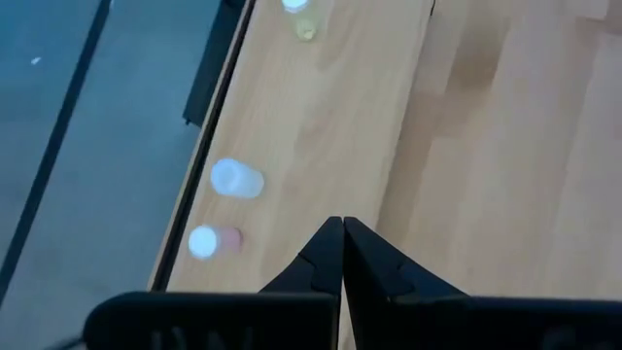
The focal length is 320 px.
1. Determine whether the white bottle @ (236, 179) is narrower than 10 mm. Reply YES or NO.
NO.
2. Which of the white bottle @ (236, 179) and the white-topped medicine bottle @ (307, 30) is at the front, depth-wise?
white bottle
